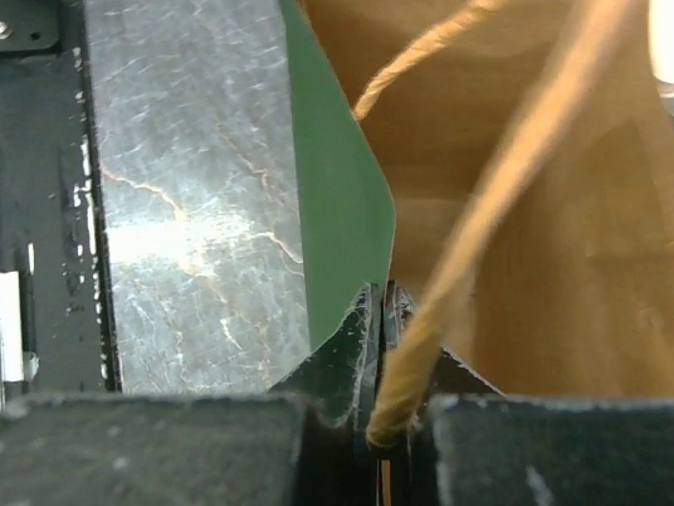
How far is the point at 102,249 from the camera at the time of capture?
1.274 feet

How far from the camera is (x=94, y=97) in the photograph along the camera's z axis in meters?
0.408

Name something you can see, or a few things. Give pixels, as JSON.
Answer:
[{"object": "tan twine handles", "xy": [514, 159]}]

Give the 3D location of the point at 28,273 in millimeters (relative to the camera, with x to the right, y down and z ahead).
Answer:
(-203, 13, 379)

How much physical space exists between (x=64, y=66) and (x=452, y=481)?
0.453 metres

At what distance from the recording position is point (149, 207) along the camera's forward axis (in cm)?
39.5

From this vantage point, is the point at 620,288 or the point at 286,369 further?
the point at 286,369

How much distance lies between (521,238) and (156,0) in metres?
0.331

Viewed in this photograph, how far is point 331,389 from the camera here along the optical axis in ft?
0.265

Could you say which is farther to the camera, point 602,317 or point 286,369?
point 286,369

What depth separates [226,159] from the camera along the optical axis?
40.7 cm

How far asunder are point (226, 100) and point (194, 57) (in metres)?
0.043

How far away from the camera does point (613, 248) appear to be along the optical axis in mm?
227

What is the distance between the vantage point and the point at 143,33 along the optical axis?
1.382 ft

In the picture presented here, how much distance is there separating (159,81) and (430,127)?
8.92 inches

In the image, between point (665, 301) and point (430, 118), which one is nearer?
point (665, 301)

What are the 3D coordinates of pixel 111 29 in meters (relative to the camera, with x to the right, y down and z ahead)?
(-0.168, -0.168, 0.419)

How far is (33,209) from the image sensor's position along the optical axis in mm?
386
